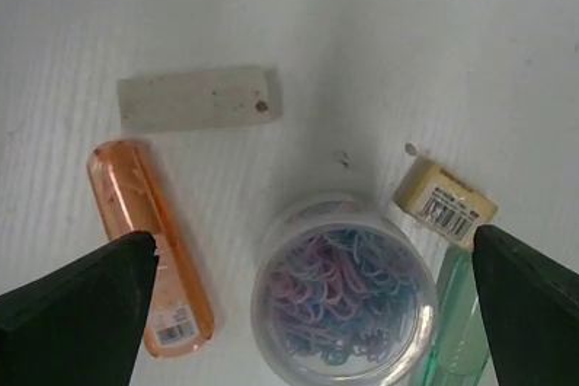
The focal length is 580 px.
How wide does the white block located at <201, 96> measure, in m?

0.022 metres.

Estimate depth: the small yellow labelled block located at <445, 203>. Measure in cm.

22.0 centimetres.

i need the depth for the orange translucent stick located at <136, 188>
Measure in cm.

21.4 centimetres.

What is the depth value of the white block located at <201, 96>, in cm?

20.9 centimetres.

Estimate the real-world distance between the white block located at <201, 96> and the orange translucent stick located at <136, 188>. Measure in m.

0.042 metres.

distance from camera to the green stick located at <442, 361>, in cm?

23.1 centimetres.

